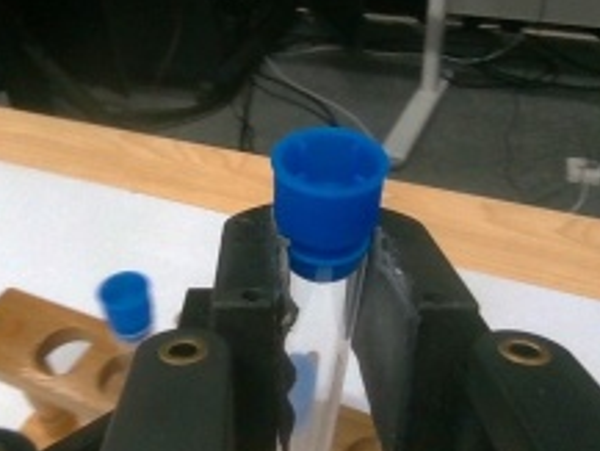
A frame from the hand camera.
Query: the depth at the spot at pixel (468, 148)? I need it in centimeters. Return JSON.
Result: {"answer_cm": 157.2}
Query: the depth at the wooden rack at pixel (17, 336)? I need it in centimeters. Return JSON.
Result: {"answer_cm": 22.3}
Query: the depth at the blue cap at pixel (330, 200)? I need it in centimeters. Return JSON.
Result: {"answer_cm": 6.9}
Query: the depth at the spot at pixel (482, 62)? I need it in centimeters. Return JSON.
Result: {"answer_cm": 190.7}
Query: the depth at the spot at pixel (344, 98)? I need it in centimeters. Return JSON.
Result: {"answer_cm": 181.0}
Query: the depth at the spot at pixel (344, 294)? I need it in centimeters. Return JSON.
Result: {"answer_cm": 8.2}
